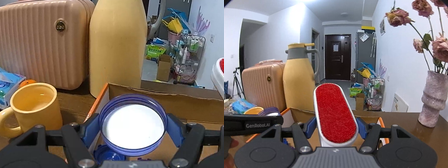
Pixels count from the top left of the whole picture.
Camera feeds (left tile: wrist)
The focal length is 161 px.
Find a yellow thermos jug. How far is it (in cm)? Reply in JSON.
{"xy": [117, 31], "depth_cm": 32.5}
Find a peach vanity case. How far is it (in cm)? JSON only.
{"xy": [42, 40], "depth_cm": 33.2}
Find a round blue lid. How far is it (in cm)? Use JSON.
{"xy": [133, 125], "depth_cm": 14.7}
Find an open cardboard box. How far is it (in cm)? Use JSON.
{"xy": [177, 97], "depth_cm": 33.5}
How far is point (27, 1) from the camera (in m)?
0.318
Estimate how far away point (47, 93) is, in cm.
29.3
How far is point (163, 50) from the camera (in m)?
2.615
